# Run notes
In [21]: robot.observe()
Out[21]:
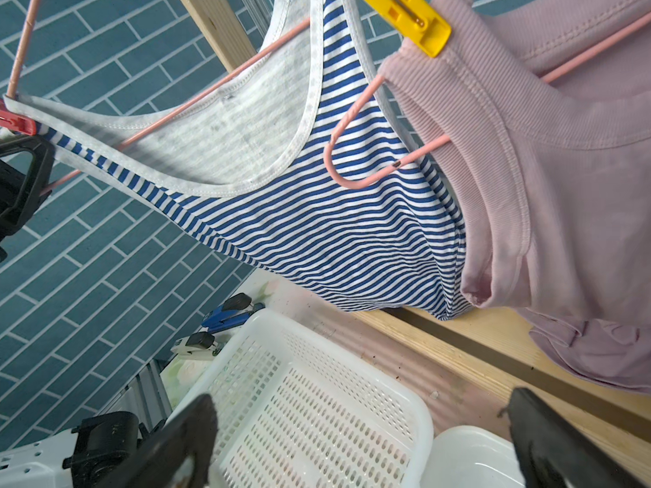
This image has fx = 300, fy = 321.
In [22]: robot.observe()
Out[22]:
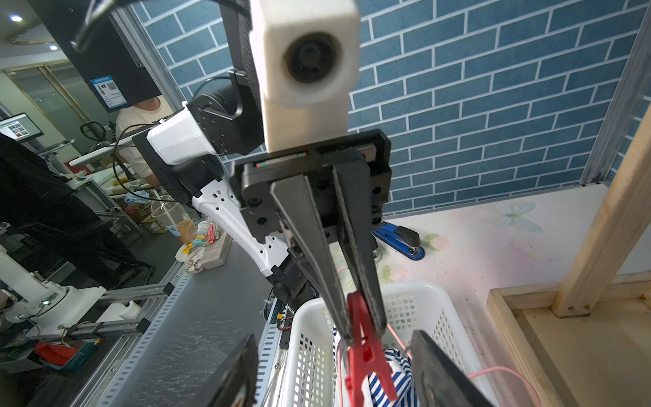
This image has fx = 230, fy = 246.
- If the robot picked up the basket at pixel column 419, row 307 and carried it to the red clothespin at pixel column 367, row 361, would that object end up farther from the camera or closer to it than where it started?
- closer
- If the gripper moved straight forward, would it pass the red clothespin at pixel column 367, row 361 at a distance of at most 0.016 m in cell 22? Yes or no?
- no
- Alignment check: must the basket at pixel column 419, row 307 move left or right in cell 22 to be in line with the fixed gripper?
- left
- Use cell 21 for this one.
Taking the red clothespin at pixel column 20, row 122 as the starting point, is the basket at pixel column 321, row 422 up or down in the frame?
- down
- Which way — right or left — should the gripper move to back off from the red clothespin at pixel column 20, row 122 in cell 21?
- right
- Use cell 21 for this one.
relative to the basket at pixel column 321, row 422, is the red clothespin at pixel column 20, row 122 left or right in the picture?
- left
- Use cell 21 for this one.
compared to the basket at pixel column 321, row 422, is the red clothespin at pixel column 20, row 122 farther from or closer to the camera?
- closer
